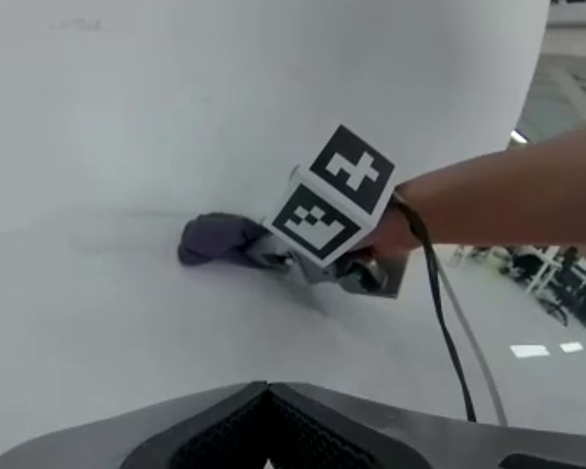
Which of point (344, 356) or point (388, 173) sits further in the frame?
point (344, 356)

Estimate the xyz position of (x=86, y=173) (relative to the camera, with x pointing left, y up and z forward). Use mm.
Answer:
(326, 104, 345)

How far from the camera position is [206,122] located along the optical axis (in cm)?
35.8

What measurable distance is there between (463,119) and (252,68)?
373 millimetres

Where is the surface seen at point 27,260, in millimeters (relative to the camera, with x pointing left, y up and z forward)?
(277, -23, 197)

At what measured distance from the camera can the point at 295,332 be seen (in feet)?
0.802

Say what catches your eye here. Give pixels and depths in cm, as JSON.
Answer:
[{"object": "cloth", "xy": [215, 239], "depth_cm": 29.9}]

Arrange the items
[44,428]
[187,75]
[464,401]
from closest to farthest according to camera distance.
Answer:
[44,428] → [464,401] → [187,75]

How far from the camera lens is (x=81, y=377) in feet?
0.431

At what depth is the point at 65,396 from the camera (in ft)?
0.379

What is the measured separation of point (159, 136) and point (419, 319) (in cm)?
44.9

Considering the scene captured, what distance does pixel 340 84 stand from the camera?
368mm

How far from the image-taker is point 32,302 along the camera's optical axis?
161mm

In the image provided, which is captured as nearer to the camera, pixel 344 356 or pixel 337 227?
pixel 337 227

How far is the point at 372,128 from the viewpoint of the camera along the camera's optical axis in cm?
40.8

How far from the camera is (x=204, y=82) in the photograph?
332 mm

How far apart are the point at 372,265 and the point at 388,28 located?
1.171 ft

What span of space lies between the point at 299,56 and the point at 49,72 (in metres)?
0.371
